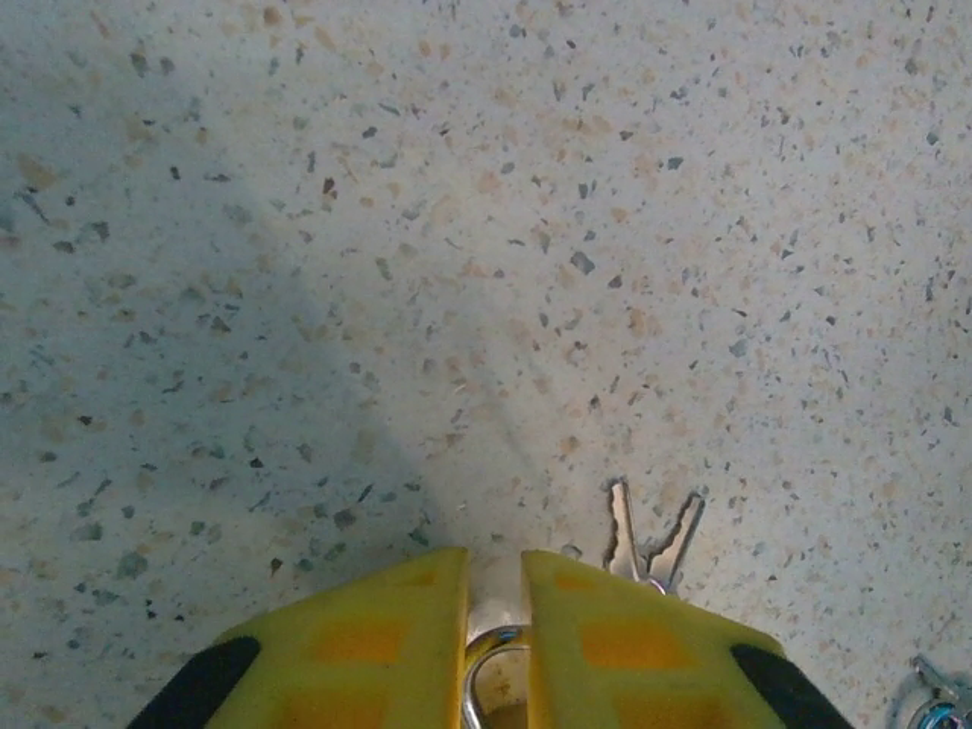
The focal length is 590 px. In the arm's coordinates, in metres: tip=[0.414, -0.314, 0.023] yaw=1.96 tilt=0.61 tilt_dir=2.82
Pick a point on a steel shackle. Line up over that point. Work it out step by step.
Steel shackle: pixel (483, 669)
Spot straight below the gripper: (475, 564)
Offset right in the picture ≈ 0.001 m
Offset up in the picture ≈ -0.019 m
Picture right, in the arm's axes = (cos(yaw), sin(yaw)) = (cos(1.96), sin(1.96)) = (-0.379, 0.925)
Picture up, in the arm's axes = (-sin(yaw), cos(yaw)) = (-0.925, -0.379)
Move = offset right × picture right + offset up × picture up = 0.001 × (-0.379, 0.925) + (-0.019) × (-0.925, -0.379) = (0.017, 0.008) m
Target = tip + move = (0.414, -0.314) + (0.017, 0.008) = (0.431, -0.306) m
Distance to move = √(0.017² + 0.008²) = 0.019 m
Lined up before moving (within 0.02 m)? 0.019 < 0.02, so yes
